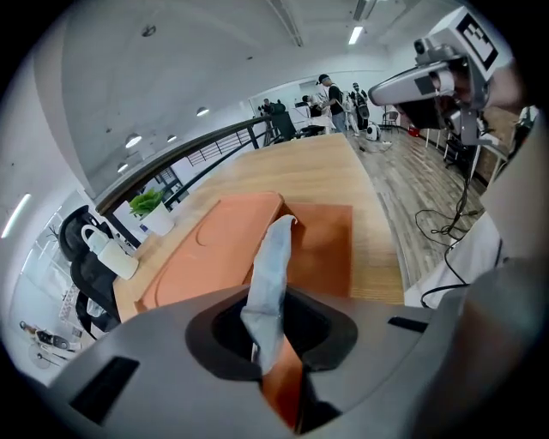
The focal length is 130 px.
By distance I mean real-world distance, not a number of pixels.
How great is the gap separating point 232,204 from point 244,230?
0.083 metres

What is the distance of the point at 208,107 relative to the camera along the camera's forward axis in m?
3.816

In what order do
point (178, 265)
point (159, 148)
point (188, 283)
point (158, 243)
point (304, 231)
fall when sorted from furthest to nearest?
point (159, 148) → point (158, 243) → point (304, 231) → point (178, 265) → point (188, 283)

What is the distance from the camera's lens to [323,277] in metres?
0.155

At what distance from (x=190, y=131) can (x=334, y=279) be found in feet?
22.196

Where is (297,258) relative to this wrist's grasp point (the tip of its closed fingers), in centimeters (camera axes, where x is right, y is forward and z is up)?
(2.9, 7.8, -0.6)

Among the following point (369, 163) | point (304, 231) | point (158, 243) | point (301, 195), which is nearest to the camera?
point (304, 231)

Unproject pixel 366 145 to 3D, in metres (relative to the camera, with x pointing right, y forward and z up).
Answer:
(2.111, 2.295, 1.669)

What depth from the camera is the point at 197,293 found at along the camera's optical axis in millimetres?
123

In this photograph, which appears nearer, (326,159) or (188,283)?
(188,283)

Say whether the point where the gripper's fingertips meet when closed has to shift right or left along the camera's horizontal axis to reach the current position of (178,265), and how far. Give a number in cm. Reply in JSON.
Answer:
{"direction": "left", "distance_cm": 14.6}

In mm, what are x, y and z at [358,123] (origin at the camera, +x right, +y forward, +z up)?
(2687, 3041, 2987)

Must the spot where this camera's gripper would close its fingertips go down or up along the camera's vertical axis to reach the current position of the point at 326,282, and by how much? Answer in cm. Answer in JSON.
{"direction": "down", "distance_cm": 2.8}

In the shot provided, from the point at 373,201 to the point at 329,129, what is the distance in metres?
2.231

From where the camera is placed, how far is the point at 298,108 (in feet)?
5.913

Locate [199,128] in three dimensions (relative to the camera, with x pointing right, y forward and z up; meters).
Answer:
(-3.111, 4.369, 3.874)

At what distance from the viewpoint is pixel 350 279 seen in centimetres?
14.1

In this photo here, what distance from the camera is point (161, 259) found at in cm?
30.1

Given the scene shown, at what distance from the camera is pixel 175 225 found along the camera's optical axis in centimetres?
42.7

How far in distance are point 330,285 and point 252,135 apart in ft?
5.772

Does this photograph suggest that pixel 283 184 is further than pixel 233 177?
No

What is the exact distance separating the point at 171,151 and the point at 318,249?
0.965 m

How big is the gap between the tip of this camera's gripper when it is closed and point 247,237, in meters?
0.072

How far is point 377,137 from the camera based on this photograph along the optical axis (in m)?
2.388

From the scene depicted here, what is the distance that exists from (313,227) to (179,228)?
1.423ft

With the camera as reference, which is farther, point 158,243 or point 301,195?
point 158,243

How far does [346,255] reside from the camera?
0.165 m
